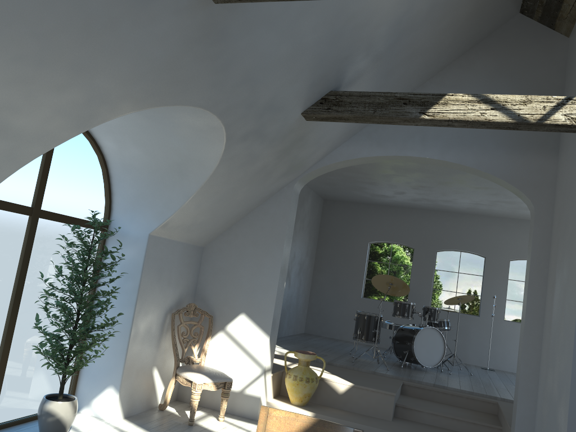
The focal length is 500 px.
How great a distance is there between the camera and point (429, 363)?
7.75m

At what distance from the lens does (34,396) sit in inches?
176

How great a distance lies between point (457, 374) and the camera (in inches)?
311

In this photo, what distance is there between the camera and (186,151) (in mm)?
4546

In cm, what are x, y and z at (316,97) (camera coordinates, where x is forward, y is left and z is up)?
(450, -26, 107)

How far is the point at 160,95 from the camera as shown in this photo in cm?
333

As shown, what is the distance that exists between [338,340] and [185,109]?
24.7 feet

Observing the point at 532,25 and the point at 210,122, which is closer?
the point at 210,122

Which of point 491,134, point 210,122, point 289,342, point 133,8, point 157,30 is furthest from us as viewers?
point 289,342

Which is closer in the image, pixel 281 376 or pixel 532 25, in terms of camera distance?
pixel 532 25

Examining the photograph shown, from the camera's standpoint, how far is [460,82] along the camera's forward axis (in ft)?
17.9

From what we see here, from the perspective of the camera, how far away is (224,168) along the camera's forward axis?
467 centimetres

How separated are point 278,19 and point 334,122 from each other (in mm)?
1927

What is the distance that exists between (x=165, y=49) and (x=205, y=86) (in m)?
0.53

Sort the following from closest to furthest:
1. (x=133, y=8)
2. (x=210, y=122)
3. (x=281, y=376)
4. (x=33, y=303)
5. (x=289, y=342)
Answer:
(x=133, y=8)
(x=210, y=122)
(x=33, y=303)
(x=281, y=376)
(x=289, y=342)

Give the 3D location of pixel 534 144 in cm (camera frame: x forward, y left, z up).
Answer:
(512, -253, 73)

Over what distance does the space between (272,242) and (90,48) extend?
11.3 feet

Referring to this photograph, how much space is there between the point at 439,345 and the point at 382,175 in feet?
9.28

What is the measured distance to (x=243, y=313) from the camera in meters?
5.77

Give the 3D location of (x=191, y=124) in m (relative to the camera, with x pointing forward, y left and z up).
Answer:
(4.14, 0.80, 0.76)

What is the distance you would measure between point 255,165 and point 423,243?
626cm

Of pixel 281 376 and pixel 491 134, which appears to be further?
pixel 281 376

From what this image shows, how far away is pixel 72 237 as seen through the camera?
4700mm
